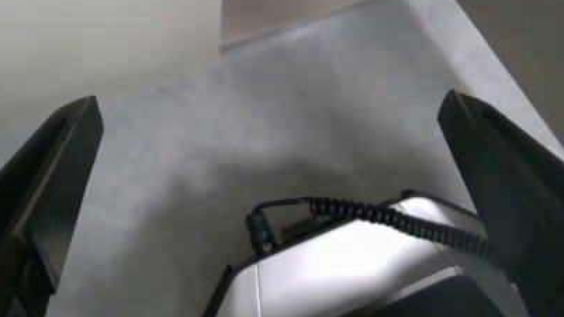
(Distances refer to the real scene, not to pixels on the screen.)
<question>Give me the direct distance from the spot at pixel (397, 261) to the spot at pixel (369, 265).</question>
<answer>3 cm</answer>
<question>closest to cam between the spot at pixel (363, 186) and the spot at pixel (4, 128)?</question>
<answer>the spot at pixel (4, 128)</answer>
<question>the depth at the spot at pixel (397, 261)?</question>
<answer>53 cm</answer>
<question>Of the spot at pixel (366, 82) and the spot at pixel (369, 265), which one is farther from the camera?</question>
<answer>the spot at pixel (366, 82)</answer>
